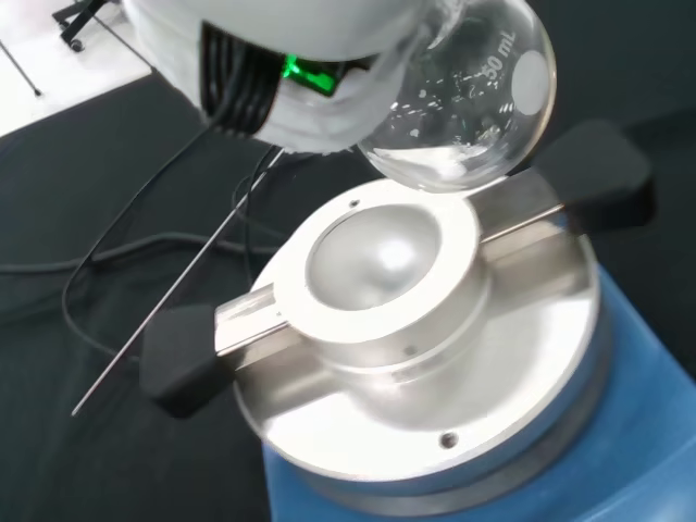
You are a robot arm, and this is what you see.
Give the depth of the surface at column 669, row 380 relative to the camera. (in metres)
Maybe 0.229m.
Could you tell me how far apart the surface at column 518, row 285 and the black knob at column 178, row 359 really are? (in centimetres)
About 12.3cm apart.
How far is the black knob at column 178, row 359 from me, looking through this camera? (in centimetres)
I'd estimate 23.9cm.
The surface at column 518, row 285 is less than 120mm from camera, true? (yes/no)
No.
